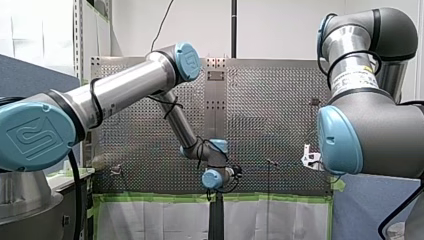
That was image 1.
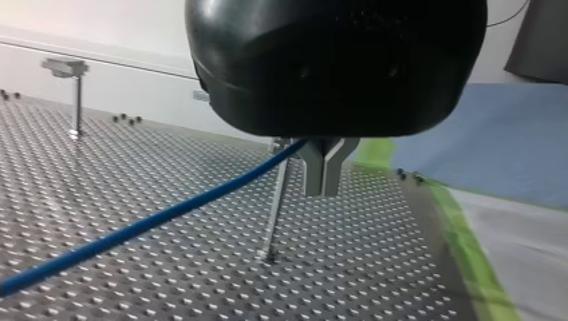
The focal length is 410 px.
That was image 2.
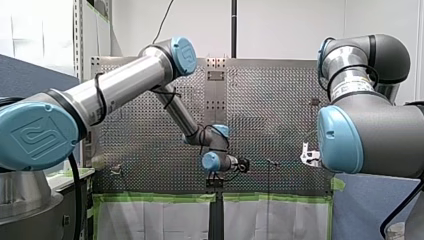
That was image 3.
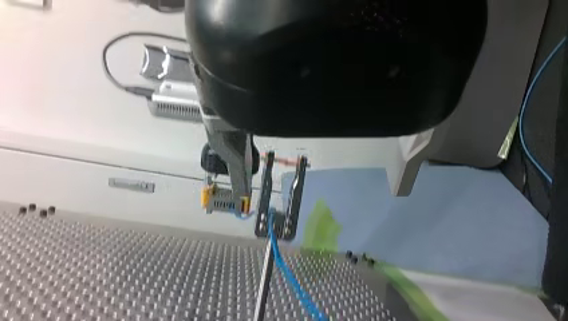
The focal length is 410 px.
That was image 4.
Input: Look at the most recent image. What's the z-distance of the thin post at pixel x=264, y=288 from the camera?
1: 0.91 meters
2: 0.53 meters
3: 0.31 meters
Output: 3
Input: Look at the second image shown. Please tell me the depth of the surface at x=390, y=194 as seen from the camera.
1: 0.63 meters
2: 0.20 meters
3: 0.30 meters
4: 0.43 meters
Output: 1
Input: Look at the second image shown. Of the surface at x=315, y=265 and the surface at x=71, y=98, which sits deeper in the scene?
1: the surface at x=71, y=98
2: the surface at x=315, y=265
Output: 1
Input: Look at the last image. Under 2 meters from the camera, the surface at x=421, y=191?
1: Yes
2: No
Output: 1
